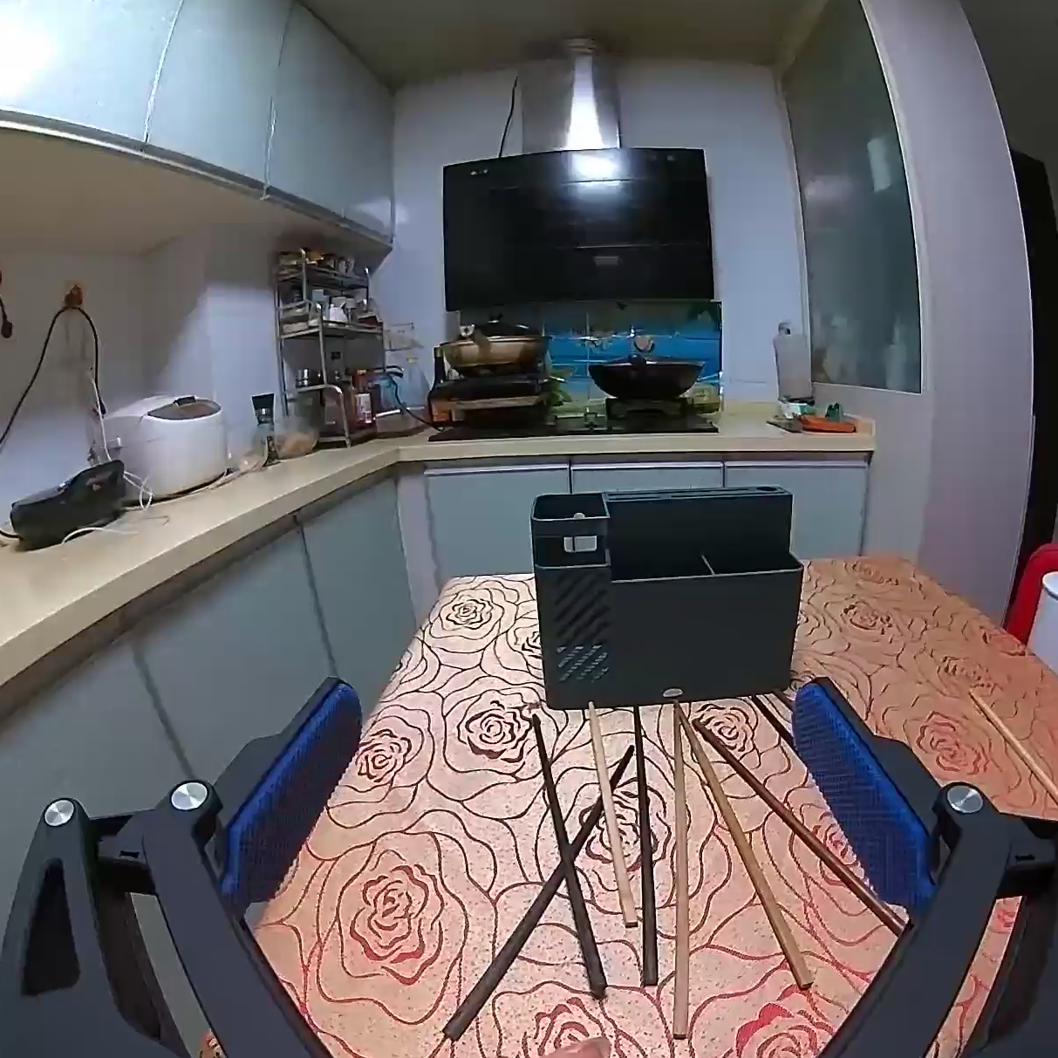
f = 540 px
<question>Viewing this image upside down (turned, not mirrored), which side of the light bamboo chopstick at pixel (596, 730) is the rice cooker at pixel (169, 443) on, left or right?</question>
<answer>right</answer>
<question>Which image direction, right or left, takes a centred tool toward the rice cooker?</question>
<answer>left</answer>
<question>If you slide a card upward over the picture from the bottom, which of the light bamboo chopstick at pixel (596, 730) or the rice cooker disappears later?</question>
<answer>the rice cooker</answer>
<question>With equal real widths, which would appear narrower in the image: the rice cooker or the dark chopstick at pixel (528, 924)?</question>
<answer>the rice cooker</answer>
